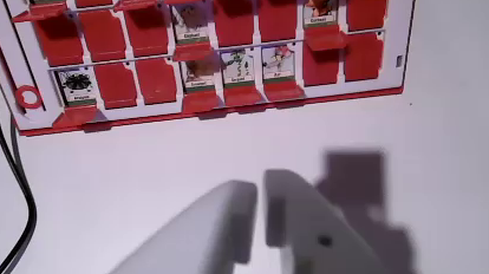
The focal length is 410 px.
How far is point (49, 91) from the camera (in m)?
0.31
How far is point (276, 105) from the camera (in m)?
0.33
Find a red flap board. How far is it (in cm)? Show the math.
Position in the image: (102, 27)
Opposite edges: (97, 9), (109, 60)
Size in the image = √((109 − 97)² + (60 − 9)²) = 52 px
Actual size ≈ 3.6 cm
Distance = focal length × actual size ÷ size in the image = 410 × 3.6 ÷ 52 = 28.4 cm
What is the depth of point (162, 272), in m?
0.07
